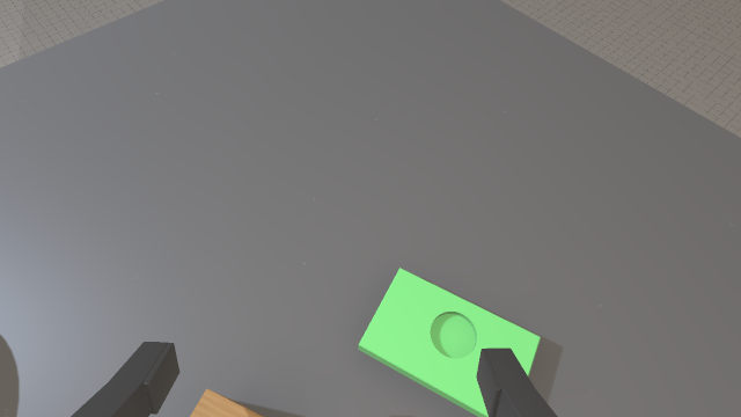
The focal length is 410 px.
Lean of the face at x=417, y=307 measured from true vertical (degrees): 90 degrees
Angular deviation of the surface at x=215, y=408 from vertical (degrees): 90 degrees
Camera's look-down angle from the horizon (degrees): 59 degrees
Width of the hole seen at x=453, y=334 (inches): 0.9 in
